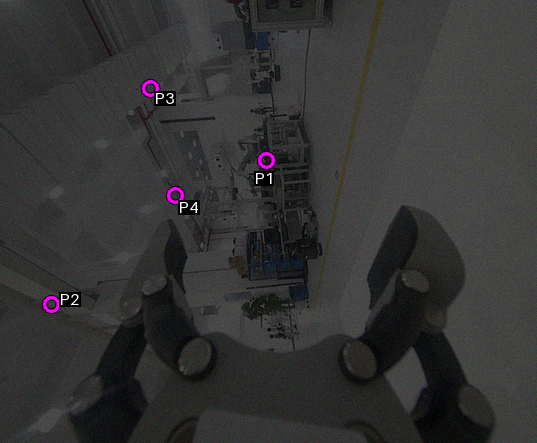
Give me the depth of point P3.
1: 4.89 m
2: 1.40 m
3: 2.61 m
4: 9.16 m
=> 1
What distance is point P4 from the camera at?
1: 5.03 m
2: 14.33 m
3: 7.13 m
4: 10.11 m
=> 3
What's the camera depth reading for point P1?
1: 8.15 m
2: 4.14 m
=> 2
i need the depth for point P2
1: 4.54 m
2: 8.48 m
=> 1
